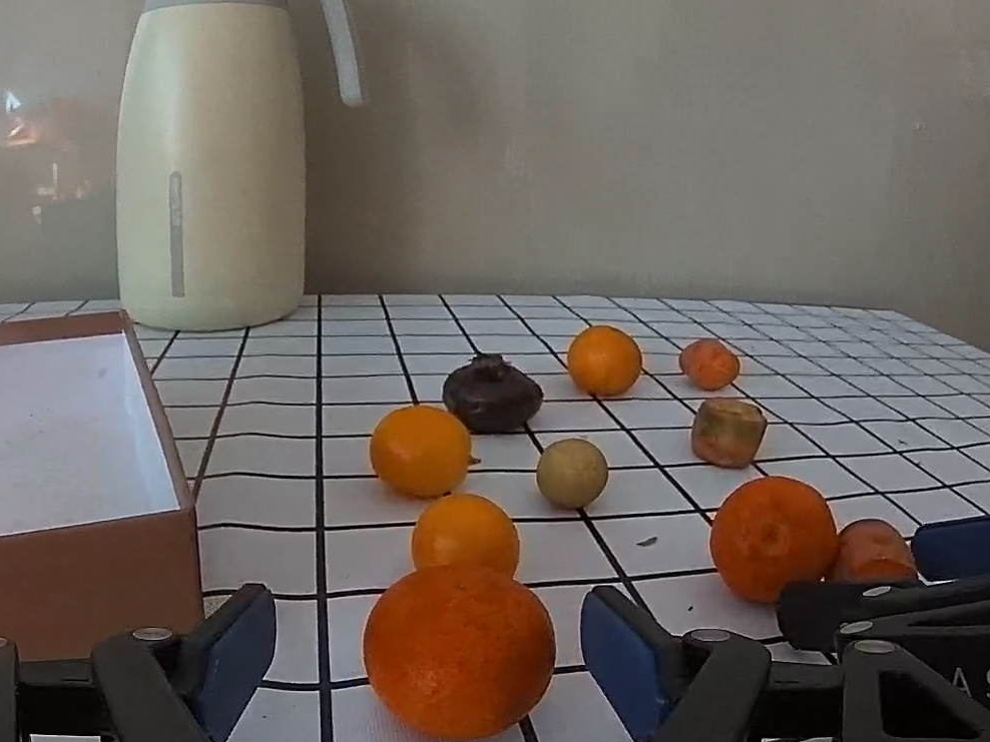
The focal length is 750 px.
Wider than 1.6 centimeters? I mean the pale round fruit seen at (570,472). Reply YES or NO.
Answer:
YES
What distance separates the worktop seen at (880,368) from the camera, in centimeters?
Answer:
47.0
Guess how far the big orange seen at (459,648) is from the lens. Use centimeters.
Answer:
15.0
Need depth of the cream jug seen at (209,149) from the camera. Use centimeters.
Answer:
43.4
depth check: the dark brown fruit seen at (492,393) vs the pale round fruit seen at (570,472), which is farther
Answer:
dark brown fruit
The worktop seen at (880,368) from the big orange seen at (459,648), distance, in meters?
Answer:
0.459
